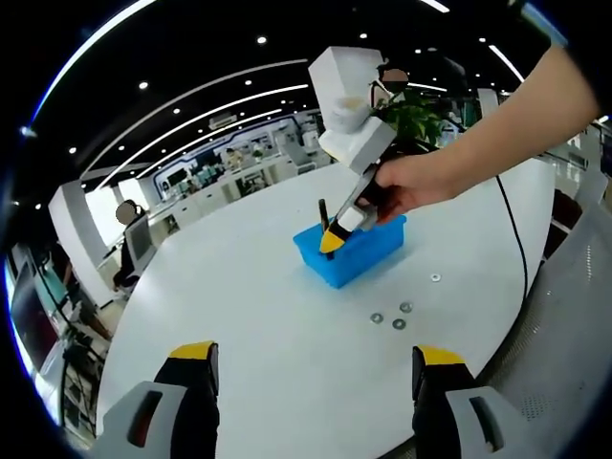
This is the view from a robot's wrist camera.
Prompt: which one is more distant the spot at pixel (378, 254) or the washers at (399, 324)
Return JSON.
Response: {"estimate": "spot at pixel (378, 254)"}

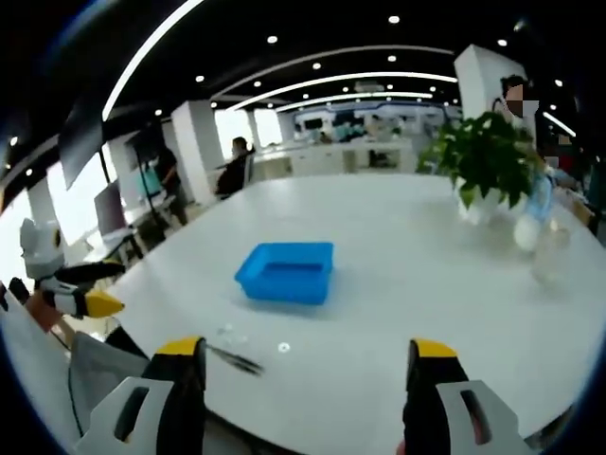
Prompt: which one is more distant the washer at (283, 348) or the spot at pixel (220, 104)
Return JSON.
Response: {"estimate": "spot at pixel (220, 104)"}

